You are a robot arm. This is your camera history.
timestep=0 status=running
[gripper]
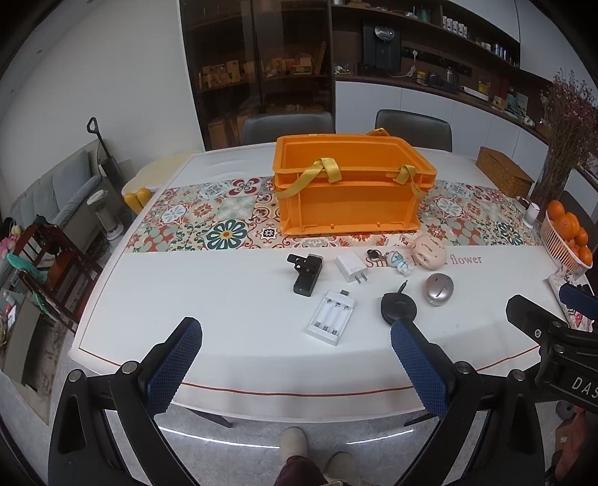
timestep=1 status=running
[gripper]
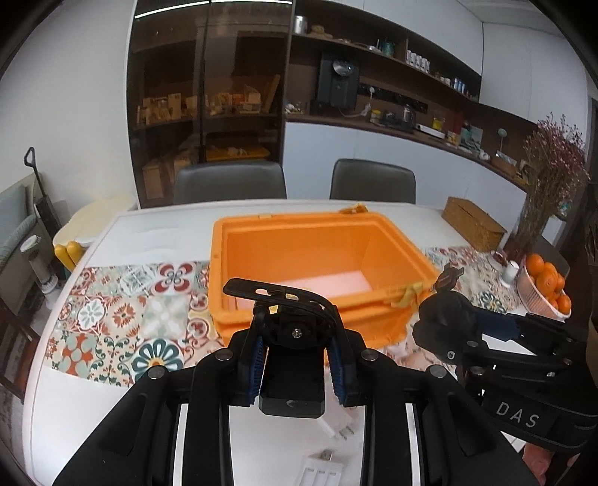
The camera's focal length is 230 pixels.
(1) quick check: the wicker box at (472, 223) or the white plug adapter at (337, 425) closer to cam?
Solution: the white plug adapter
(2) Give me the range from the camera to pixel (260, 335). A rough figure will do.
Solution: 0.09m
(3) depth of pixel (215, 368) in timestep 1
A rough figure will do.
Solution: 0.07m
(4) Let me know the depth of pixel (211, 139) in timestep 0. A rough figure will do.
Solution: 1.35m
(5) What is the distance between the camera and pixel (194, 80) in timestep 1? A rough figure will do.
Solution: 0.90m
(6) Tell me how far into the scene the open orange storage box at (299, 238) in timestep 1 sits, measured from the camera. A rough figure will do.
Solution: 0.38m
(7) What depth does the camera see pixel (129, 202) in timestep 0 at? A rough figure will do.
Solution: 1.22m
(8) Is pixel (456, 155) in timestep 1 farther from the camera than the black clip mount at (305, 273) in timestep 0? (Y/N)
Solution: Y
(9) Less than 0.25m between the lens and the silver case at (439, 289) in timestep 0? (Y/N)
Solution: N
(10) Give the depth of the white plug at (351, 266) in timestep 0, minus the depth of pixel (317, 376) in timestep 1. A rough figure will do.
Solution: 0.28m
